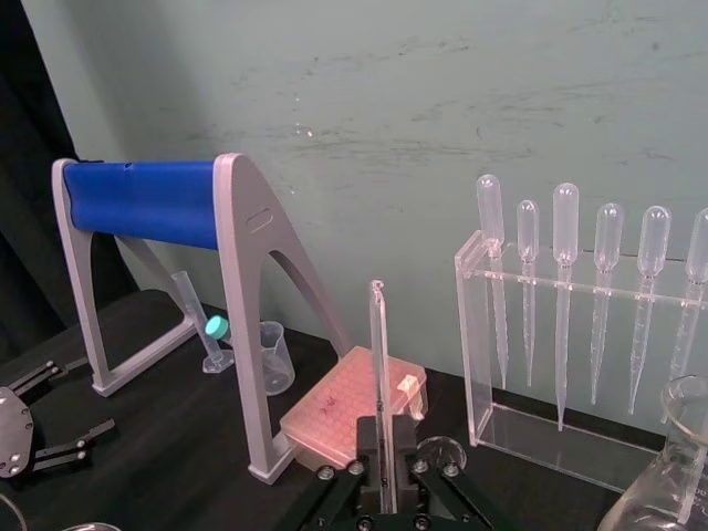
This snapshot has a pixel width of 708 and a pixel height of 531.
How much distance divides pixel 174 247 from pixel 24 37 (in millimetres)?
561

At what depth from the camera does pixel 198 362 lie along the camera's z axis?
0.575 meters

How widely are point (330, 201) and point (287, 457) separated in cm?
50.7

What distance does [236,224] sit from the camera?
32.2 centimetres

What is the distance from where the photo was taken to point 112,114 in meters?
1.092

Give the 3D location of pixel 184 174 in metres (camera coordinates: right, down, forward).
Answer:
(-0.139, -0.079, 0.347)

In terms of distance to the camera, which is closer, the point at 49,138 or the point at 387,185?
the point at 387,185

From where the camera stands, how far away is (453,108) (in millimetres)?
591

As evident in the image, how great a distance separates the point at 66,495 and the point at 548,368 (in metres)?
0.619

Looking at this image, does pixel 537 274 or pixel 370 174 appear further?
pixel 370 174

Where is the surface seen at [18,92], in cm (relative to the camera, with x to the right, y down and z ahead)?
(-72.1, -38.3, 91.6)

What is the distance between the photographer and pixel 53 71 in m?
1.144

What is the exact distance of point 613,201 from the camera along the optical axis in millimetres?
529

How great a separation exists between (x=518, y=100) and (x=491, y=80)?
4.2 cm

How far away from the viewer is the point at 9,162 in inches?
29.23

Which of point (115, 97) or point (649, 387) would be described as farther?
point (115, 97)

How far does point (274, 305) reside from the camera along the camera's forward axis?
1.099m
